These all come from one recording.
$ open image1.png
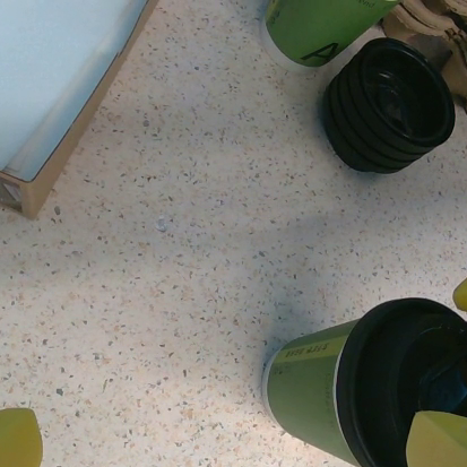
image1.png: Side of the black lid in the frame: right.
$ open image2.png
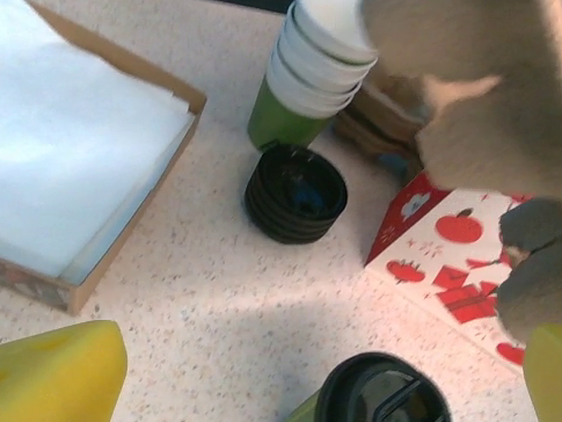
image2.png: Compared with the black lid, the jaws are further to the left in the image.
